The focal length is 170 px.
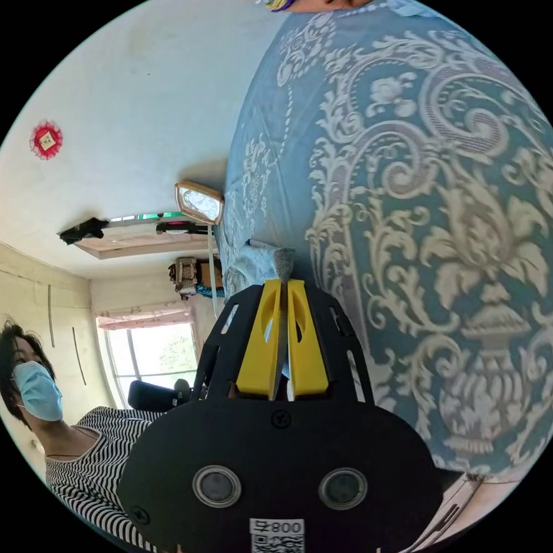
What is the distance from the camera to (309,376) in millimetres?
61

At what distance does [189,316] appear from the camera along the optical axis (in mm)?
3350

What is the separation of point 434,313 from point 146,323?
162.44 inches

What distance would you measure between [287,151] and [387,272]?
1.001 ft

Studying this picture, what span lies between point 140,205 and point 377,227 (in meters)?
1.705

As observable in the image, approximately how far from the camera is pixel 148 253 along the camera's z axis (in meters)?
2.228

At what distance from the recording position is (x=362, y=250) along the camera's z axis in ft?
0.551

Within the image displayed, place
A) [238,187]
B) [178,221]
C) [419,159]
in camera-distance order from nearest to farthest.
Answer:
[419,159] < [238,187] < [178,221]

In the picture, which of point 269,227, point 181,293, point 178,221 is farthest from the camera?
point 181,293

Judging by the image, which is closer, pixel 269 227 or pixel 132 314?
pixel 269 227

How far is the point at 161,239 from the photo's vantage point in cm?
212.5

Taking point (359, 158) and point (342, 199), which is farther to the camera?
point (342, 199)

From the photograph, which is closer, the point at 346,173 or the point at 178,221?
the point at 346,173

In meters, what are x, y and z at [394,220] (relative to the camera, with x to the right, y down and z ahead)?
(0.103, -0.050, 0.129)

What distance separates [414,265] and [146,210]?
5.925 feet

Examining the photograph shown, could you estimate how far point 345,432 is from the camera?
3.7cm

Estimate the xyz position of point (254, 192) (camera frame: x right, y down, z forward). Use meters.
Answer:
(-0.069, -0.264, 0.517)

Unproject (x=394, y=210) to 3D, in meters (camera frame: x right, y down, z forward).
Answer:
(0.103, -0.059, 0.128)

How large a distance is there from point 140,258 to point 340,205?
319.3cm

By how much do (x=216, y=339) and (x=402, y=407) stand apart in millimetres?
177

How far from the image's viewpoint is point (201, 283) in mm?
2848

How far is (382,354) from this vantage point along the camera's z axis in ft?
0.463

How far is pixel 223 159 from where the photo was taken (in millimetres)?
947
